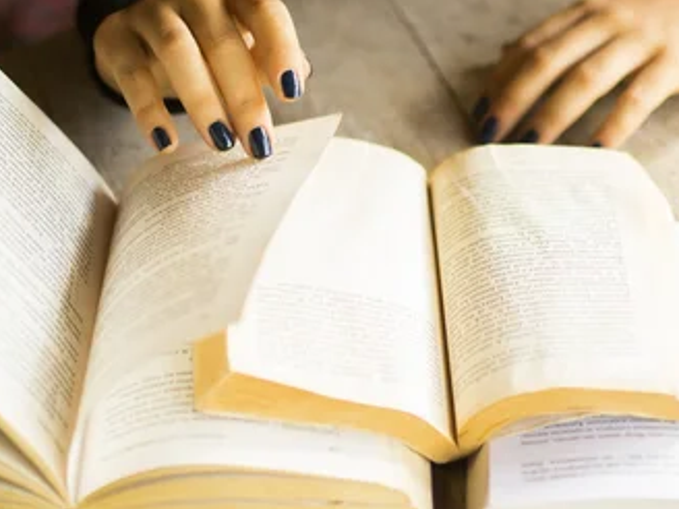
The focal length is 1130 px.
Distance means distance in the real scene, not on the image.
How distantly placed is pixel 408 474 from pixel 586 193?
0.21 m

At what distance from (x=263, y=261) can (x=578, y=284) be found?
18cm

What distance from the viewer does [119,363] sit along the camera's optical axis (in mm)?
609

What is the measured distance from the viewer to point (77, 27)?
93cm

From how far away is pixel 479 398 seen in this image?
0.60 meters

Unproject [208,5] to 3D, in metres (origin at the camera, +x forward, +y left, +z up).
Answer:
(0.77, 0.09, 0.17)

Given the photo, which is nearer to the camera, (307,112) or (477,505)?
(477,505)

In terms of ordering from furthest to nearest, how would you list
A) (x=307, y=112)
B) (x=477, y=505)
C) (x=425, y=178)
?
(x=307, y=112)
(x=425, y=178)
(x=477, y=505)

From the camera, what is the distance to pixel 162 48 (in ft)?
2.44

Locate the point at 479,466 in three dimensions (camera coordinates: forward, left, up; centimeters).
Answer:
(62, -8, -12)

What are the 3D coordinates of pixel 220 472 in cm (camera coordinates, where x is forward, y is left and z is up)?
(58, 6, -11)

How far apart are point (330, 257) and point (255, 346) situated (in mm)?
87

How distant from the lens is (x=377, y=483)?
23.1 inches

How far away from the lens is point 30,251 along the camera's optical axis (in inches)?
25.3

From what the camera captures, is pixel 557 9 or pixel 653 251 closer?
pixel 653 251

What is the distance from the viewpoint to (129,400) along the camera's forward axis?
599mm

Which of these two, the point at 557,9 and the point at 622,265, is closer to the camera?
the point at 622,265

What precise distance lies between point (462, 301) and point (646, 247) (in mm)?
115

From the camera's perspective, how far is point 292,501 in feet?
1.99

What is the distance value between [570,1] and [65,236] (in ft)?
1.66

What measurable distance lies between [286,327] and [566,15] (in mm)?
417

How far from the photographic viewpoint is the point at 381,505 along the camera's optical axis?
0.61m

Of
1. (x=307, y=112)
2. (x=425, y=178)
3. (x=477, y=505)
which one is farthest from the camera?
(x=307, y=112)
